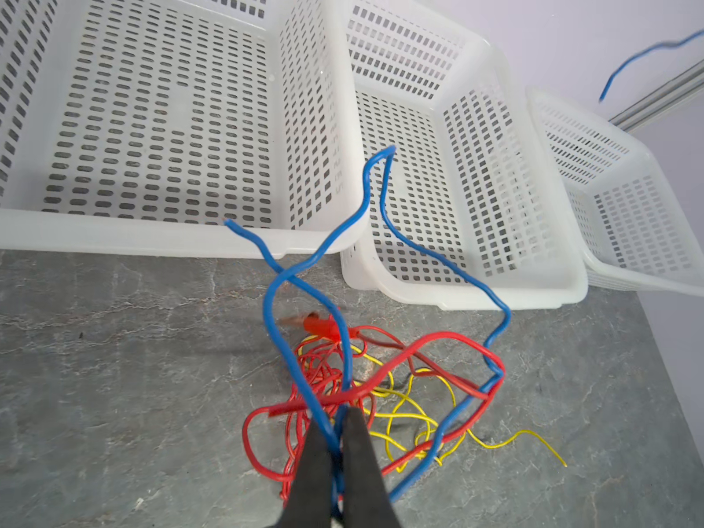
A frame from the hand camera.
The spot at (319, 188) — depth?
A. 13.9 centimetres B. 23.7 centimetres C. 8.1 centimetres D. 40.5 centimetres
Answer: B
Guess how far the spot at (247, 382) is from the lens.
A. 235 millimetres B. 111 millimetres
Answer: A
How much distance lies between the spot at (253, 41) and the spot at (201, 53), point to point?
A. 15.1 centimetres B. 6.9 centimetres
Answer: B
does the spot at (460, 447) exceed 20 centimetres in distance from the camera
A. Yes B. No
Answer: A
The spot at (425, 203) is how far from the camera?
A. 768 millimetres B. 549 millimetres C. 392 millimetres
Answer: C
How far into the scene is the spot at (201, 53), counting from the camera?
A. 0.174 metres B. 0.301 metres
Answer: B
